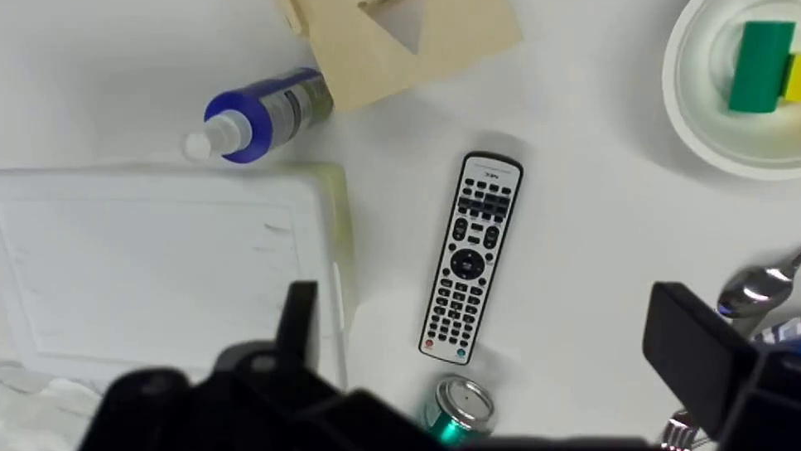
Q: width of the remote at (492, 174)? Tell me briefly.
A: Best guess: 4.9 cm.
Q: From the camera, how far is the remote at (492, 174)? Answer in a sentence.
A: It's 50.5 cm away.
